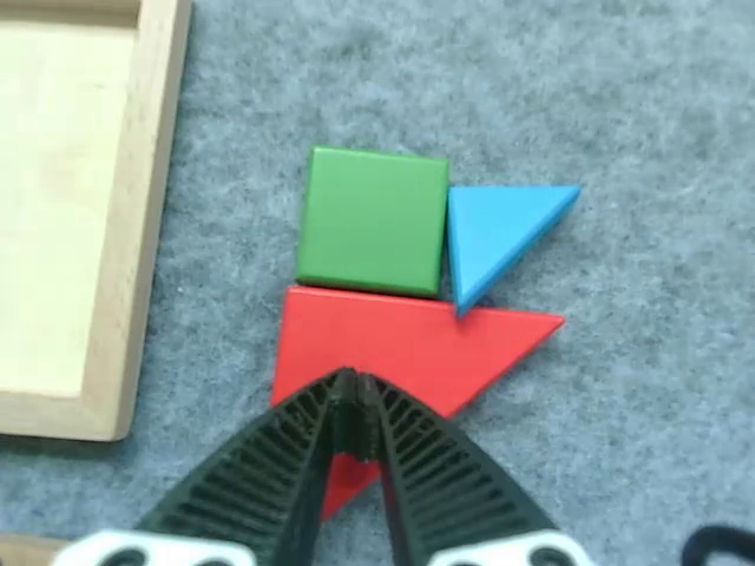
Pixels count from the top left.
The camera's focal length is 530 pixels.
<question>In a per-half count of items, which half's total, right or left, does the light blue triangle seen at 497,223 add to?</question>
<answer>right</answer>
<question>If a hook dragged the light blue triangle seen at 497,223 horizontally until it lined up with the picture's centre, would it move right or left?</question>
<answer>left</answer>
